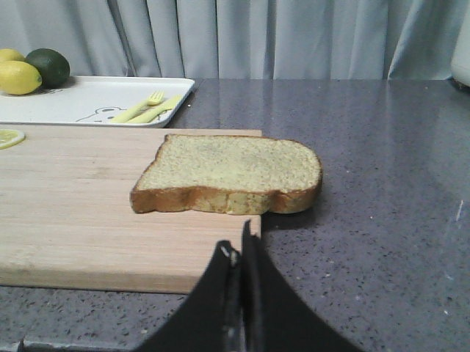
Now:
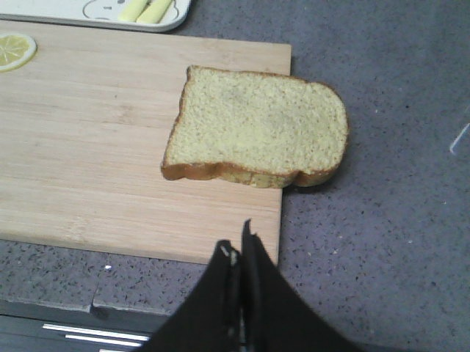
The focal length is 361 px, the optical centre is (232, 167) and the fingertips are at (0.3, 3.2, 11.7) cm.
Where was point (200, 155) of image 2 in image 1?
[173, 182]
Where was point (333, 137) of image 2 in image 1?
[307, 170]
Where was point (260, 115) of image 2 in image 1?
[234, 158]
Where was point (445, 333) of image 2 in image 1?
out of view
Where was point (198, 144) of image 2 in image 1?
[172, 177]
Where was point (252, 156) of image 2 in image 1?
[227, 182]
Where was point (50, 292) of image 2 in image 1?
out of view
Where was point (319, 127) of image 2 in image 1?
[292, 164]
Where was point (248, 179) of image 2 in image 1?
[224, 203]
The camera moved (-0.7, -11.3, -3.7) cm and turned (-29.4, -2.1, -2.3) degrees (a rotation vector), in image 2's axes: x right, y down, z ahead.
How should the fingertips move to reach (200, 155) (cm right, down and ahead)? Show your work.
Same point in image 1: (173, 182)
Lens distortion: small
Without the rotation = (173, 182) rotated by (29.4, 2.1, 2.3) degrees = (184, -19)
Shift in y = -19 - 155 = -174 px
Pixels from centre = -19 - 167 = -186 px
Depth = (focal length * move down - pixels from centre * move ahead) / shift = (361 * (-11.3) - (-186) * (-3.7)) / (-174) = (-4079.3 - 688.2) / (-174) = -4767.5 / (-174) = 27.4 cm
Right of the camera = (x - centre x) * depth / focal length = (200 - 232) * 27.4 / 361 = -2.4 cm
Down from the camera = (y - centre y) * depth / focal length = (155 - 167) * 27.4 / 361 = -0.9 cm
Offset = (right, down, depth) - fingertips = (-2.4, -0.9, 27.4) - (0.3, 3.2, 11.7) = (-2.7, -4.1, 15.7) cm
Between the fingers? no
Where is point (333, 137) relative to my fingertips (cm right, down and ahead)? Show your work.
Same point in image 1: (307, 170)
Lens distortion: small
Without the rotation = (307, 170) rotated by (29.4, 2.1, 2.3) degrees = (337, -29)
Shift in y = -29 - 137 = -166 px
Pixels from centre = -29 - 167 = -196 px
Depth = (focal length * move down - pixels from centre * move ahead) / shift = (361 * (-11.3) - (-196) * (-3.7)) / (-166) = (-4079.3 - 725.2) / (-166) = -4804.5 / (-166) = 28.9 cm
Right of the camera = (x - centre x) * depth / focal length = (333 - 232) * 28.9 / 361 = 8.1 cm
Down from the camera = (y - centre y) * depth / focal length = (137 - 167) * 28.9 / 361 = -2.4 cm
Offset = (right, down, depth) - fingertips = (8.1, -2.4, 28.9) - (0.3, 3.2, 11.7) = (7.8, -5.6, 17.2) cm
Between the fingers? no
